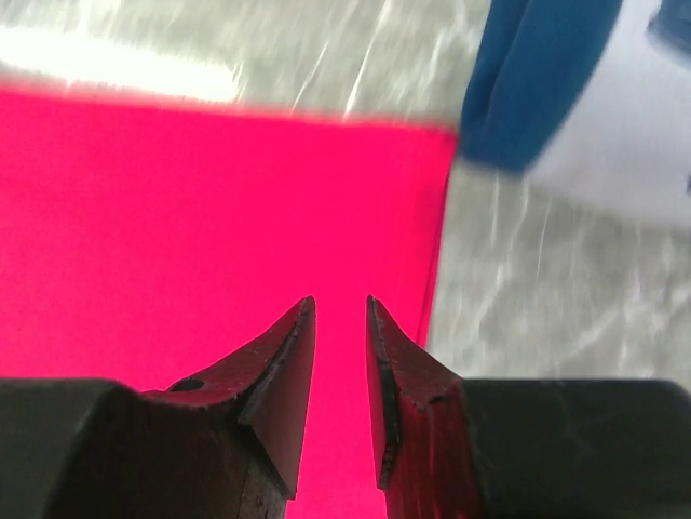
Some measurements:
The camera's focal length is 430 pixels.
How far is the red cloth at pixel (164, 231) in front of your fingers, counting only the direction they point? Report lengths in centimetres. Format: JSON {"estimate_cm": 6.0}
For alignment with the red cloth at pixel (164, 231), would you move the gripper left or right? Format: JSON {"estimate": "left"}
